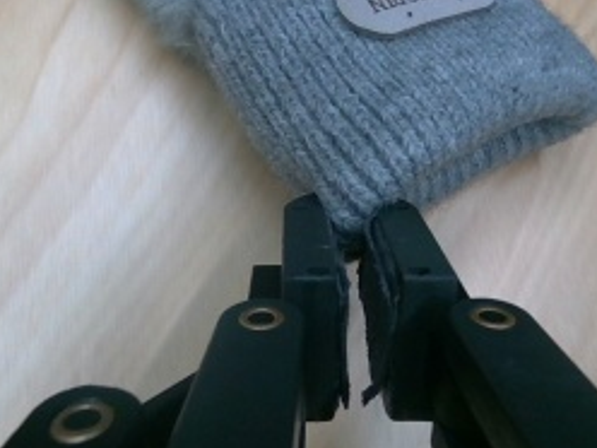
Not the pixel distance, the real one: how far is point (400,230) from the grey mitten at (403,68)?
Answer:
approx 4.2 centimeters
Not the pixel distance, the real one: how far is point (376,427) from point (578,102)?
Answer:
approx 8.2 centimeters
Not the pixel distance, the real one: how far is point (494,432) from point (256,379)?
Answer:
approx 2.9 centimeters
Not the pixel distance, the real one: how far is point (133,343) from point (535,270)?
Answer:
approx 9.7 centimeters
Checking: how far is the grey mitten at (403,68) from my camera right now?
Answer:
11.5 centimeters or so.
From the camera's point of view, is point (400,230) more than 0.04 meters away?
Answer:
Yes
